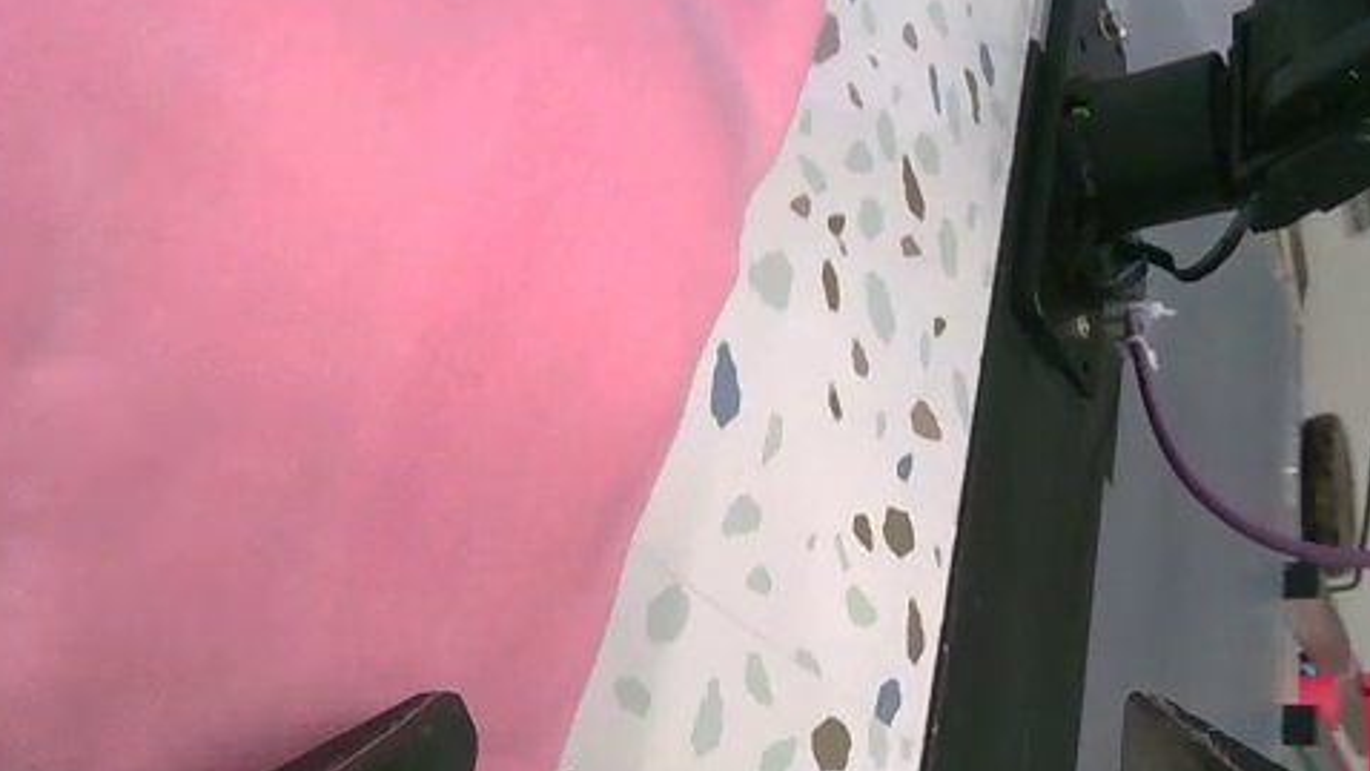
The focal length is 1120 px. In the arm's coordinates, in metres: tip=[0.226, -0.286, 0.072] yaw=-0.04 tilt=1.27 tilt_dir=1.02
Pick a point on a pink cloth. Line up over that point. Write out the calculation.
Pink cloth: pixel (348, 150)
Going straight down, the gripper lands at: (535, 711)
Gap right in the picture ≈ -0.040 m
Gap up in the picture ≈ 0.073 m
Picture right, in the arm's axes = (cos(yaw), sin(yaw)) = (cos(-0.04), sin(-0.04)) = (0.999, -0.040)
Picture up, in the arm's axes = (-sin(yaw), cos(yaw)) = (0.040, 0.999)
Move = gap right × picture right + gap up × picture up = -0.040 × (0.999, -0.040) + 0.073 × (0.040, 0.999) = (-0.037, 0.075) m
Target = tip + move = (0.226, -0.286) + (-0.037, 0.075) = (0.189, -0.211) m
Distance to move = √((-0.037)² + 0.075²) = 0.084 m
Lined up before moving (within 0.02 m)? 0.084 ≥ 0.02, so no
